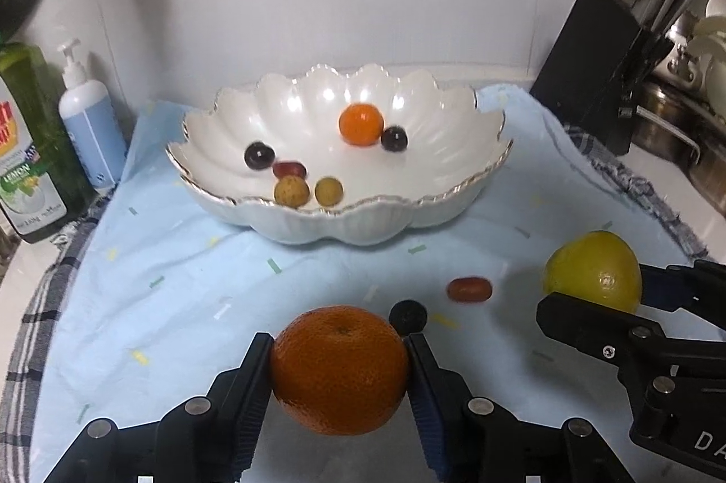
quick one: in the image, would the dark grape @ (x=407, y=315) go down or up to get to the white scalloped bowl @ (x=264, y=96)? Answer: up
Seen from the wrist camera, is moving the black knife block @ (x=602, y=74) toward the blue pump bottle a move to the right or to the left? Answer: left
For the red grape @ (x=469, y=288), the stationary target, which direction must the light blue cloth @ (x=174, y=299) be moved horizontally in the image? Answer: right
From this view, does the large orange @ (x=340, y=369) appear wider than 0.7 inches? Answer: yes
